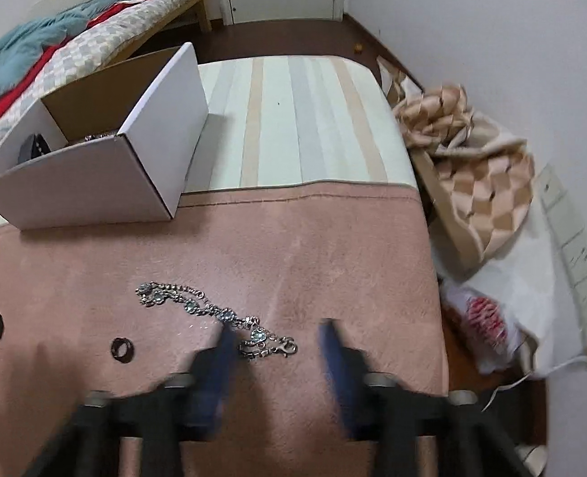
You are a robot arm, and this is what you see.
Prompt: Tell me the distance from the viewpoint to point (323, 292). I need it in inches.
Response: The camera sees point (323, 292) at a depth of 5.4 inches.

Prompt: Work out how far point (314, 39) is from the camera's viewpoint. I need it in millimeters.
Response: Measured from the camera, point (314, 39) is 1409 millimeters away.

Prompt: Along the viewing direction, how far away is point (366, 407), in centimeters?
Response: Point (366, 407) is at a depth of 6.1 centimeters.

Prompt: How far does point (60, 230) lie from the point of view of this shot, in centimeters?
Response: Looking through the camera, point (60, 230) is about 16.1 centimeters away.

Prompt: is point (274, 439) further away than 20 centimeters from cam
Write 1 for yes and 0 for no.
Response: 0

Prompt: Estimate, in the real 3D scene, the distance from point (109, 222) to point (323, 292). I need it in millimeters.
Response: Point (109, 222) and point (323, 292) sit about 148 millimeters from each other.

